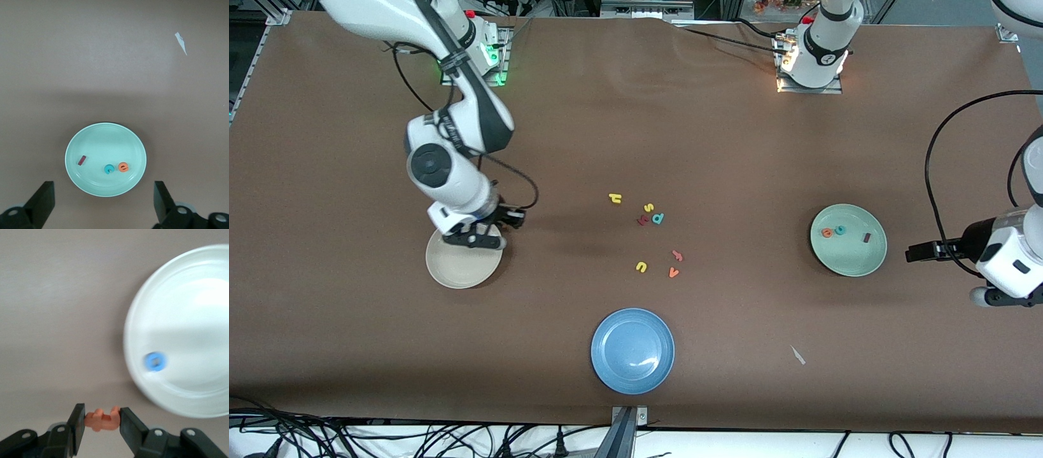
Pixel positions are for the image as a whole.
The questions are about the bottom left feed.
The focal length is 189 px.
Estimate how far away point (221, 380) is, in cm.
24.6
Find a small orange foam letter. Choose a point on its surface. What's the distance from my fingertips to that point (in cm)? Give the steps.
Where the fingertips would meet: pixel (105, 415), depth ≈ 16.4 cm
Small orange foam letter: pixel (102, 419), depth ≈ 14.8 cm
Ahead = object depth − fingertip depth = 14.8 − 16.4 = -1.6 cm
Right of the fingertips ≈ -0.1 cm
Down from the fingertips ≈ -0.3 cm
Total distance = √(ahead² + right² + down²) = √((-1.6)² + (-0.1)² + (-0.3)²) = 1.6 cm
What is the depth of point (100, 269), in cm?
22.8
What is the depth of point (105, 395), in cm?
26.0
